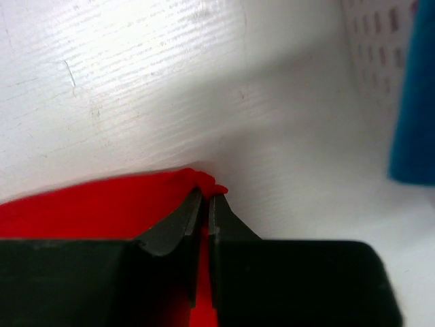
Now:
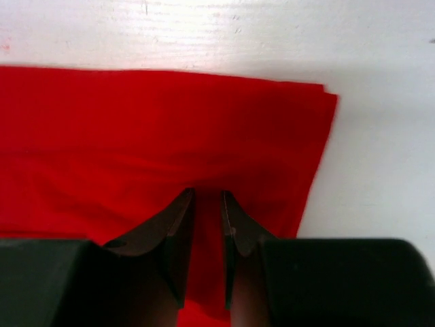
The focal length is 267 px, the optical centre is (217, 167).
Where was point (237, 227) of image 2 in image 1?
on the gripper
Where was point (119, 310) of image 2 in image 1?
on the gripper
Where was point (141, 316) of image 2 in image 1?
on the gripper
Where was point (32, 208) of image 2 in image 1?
out of view
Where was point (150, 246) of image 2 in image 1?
on the gripper
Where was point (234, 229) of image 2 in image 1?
on the gripper
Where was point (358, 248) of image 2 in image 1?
on the gripper
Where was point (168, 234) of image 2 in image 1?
on the gripper
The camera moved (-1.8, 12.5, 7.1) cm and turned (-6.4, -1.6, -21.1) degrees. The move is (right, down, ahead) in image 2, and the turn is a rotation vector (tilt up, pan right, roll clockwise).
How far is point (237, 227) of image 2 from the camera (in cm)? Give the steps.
Match in image 1: it moves with the camera, so can't triangulate
Estimated depth ≈ 9.2 cm
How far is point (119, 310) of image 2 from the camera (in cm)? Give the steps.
Match in image 1: it moves with the camera, so can't triangulate
Estimated depth ≈ 5.4 cm
